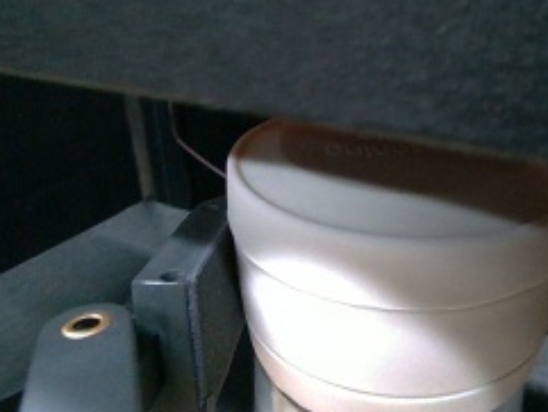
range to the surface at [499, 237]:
59 mm
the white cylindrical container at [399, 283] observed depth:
61 mm
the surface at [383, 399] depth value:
69 mm
